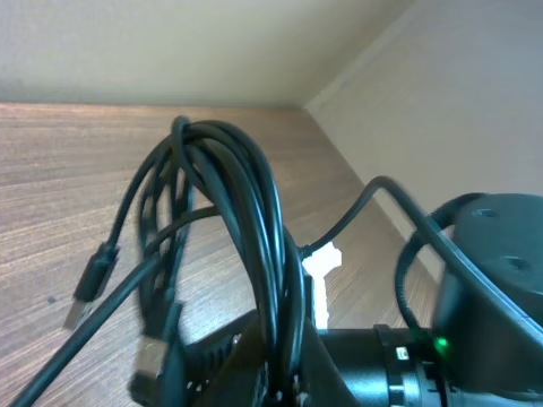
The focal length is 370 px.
Which has the larger depth value, point (x=52, y=184) or point (x=40, y=348)?
A) point (x=52, y=184)
B) point (x=40, y=348)
A
Need depth of point (x=449, y=309) from the camera.
A) 0.141 m
B) 0.244 m
C) 0.082 m
A
Calculate the distance from point (x=36, y=139) to point (x=52, y=184).
A) 0.055 m
B) 0.029 m
C) 0.015 m
D) 0.106 m
A
Could you check which is nearer to the camera, point (x=138, y=44) or point (x=36, y=253)?
A) point (x=36, y=253)
B) point (x=138, y=44)
A
How far is point (x=36, y=139) from me, looking through this camera?
A) 0.812 m
B) 0.374 m
B
So how far away from us is point (x=423, y=113) in this picture?
A) 0.841 m
B) 1.219 m
A
dist point (x=449, y=309) to point (x=36, y=253)?
A) 0.223 m
B) 0.315 m
B
How far is it from point (x=138, y=44) over to point (x=40, y=348)?
A) 0.554 m
B) 0.340 m
B
